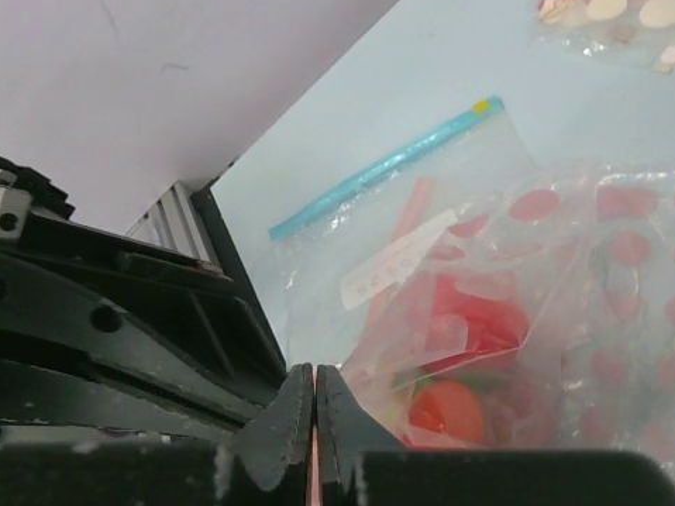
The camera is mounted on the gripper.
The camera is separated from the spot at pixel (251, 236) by 0.645 meters.
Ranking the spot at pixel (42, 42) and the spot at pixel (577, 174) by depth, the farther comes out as the spot at pixel (42, 42).
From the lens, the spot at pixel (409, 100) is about 0.595 meters away.
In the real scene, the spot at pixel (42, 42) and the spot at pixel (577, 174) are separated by 0.588 meters, point to point.
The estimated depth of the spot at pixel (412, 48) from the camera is 0.636 meters.
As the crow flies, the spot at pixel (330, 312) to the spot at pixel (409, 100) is 0.242 meters.
